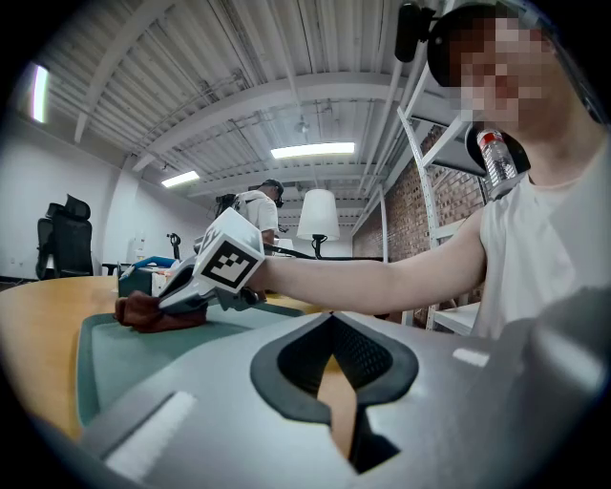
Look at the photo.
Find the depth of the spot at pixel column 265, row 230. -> Approx. 1018 millimetres
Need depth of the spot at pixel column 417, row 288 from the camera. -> Approx. 164 millimetres
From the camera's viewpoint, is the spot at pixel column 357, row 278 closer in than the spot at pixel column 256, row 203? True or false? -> True
